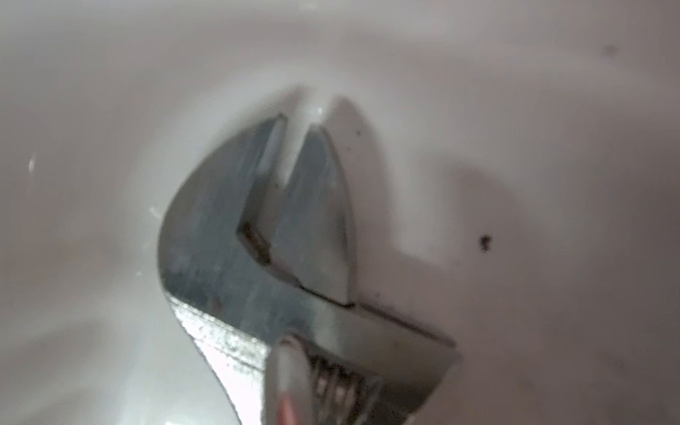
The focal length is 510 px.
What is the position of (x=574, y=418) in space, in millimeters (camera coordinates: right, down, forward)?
(43, 36, 95)

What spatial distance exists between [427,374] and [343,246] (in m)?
0.027

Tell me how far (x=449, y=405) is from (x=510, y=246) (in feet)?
0.097

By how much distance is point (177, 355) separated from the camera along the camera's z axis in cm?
9.7

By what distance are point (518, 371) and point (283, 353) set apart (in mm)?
43

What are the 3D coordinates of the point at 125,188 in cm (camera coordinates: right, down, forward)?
(-4.0, -0.4, 9.2)

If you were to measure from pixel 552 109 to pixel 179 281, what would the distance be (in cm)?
6.8

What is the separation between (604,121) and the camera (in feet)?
0.281

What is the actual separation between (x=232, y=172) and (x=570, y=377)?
0.230ft

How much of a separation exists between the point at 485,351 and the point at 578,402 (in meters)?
0.020

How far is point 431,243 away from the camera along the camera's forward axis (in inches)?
3.60

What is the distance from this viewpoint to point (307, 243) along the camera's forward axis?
0.293ft

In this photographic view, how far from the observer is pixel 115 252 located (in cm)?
9.4

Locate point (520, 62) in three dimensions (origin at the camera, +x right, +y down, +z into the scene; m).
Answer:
(0.027, -0.021, 0.083)

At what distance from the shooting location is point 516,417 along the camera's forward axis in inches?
3.76

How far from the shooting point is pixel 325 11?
3.33 inches

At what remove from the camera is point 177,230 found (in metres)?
0.091

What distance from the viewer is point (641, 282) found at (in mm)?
91
